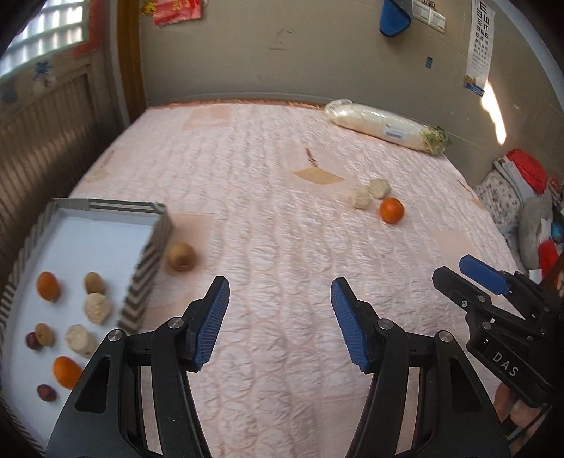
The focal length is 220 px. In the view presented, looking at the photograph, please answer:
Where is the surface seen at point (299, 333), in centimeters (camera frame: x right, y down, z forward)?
(1.7, 8.6, 16.7)

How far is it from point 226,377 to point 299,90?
0.767 m

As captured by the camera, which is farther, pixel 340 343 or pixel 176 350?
pixel 340 343

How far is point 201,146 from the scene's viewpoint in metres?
0.337

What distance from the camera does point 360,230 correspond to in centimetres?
24.8

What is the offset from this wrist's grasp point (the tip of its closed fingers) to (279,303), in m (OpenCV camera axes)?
(0.001, 0.029, 0.053)

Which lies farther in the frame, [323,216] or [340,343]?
[323,216]

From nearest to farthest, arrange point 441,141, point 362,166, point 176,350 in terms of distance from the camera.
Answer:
point 176,350
point 362,166
point 441,141

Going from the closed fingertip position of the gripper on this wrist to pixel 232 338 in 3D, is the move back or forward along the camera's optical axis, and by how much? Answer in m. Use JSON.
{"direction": "forward", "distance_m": 0.027}

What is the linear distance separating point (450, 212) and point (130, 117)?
2.952 feet

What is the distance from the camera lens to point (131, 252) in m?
0.193

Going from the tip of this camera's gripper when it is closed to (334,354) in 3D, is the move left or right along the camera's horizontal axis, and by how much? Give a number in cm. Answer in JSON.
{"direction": "right", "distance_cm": 4.6}

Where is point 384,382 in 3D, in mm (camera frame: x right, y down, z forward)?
(31, 45, 47)

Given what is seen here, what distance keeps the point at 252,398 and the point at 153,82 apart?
2.825ft

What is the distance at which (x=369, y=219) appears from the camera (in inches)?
10.35

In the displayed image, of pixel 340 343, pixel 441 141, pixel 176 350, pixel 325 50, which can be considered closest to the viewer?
pixel 176 350

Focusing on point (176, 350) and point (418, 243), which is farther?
point (418, 243)

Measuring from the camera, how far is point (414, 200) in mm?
303

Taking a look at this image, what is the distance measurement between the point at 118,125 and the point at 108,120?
0.211ft

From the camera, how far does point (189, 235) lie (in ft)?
0.719

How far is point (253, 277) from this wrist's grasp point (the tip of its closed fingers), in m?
0.071

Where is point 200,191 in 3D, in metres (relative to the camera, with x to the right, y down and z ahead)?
(-0.102, -0.049, 0.263)

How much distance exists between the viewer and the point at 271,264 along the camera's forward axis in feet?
0.682

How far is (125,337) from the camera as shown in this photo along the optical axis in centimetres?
6.2

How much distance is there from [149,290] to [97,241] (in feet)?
0.363

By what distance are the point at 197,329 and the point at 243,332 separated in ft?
0.335

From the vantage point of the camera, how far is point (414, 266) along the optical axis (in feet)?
0.720
